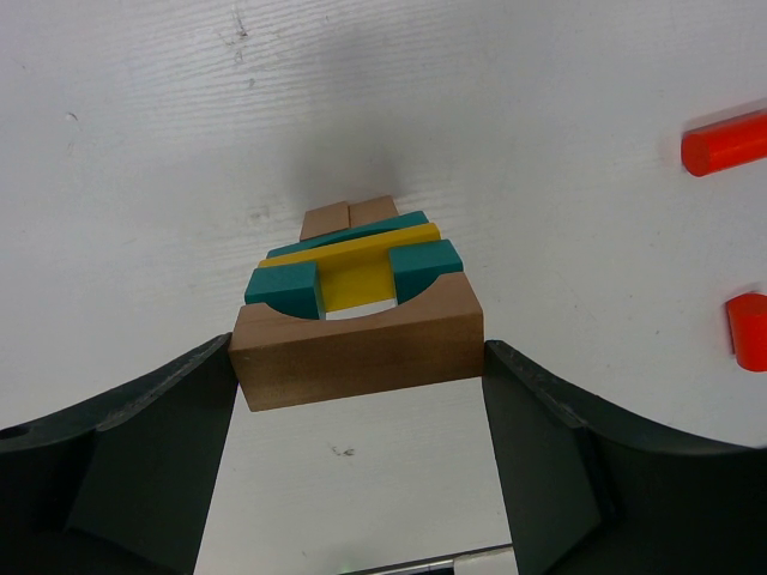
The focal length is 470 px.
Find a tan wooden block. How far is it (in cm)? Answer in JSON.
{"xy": [427, 340], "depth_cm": 13.6}
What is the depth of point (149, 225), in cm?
26.0
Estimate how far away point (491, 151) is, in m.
0.26
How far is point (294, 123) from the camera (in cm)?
24.3
